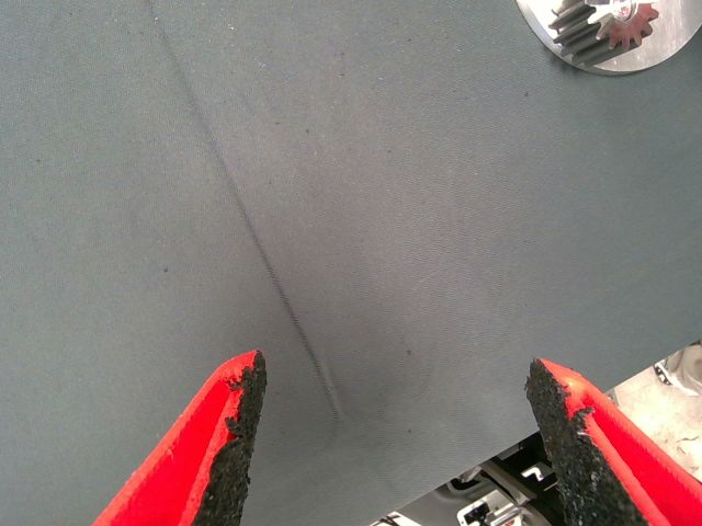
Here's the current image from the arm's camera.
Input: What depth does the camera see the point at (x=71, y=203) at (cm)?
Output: 18.9 cm
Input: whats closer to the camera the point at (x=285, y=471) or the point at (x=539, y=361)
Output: the point at (x=539, y=361)
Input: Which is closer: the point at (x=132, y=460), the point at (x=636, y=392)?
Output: the point at (x=132, y=460)
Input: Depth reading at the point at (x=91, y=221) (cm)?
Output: 19.1 cm
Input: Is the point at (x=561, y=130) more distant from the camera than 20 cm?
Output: yes
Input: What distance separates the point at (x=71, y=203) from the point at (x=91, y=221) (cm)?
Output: 1.1 cm
